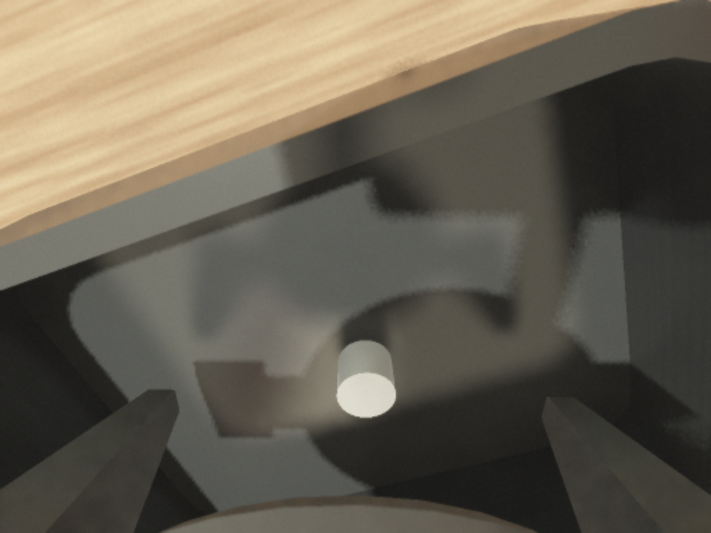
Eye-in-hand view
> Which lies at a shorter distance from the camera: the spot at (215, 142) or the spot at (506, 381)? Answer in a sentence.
The spot at (215, 142) is in front.
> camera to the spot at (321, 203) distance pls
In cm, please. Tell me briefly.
Estimated at 9.9 centimetres.
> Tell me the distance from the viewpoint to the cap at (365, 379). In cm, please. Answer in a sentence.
The camera is 10.6 centimetres from the cap at (365, 379).
